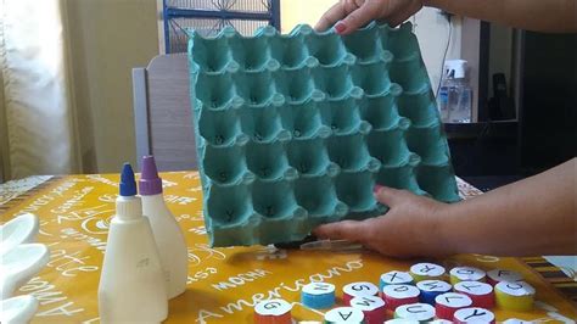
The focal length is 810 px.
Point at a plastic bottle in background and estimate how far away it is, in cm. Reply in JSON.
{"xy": [163, 229], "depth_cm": 72.2}
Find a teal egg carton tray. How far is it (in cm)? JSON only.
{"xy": [311, 128], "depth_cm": 87.7}
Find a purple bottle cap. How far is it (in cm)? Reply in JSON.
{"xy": [150, 178], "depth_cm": 71.9}
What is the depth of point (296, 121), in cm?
88.2
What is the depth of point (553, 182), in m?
0.697
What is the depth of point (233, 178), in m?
0.841
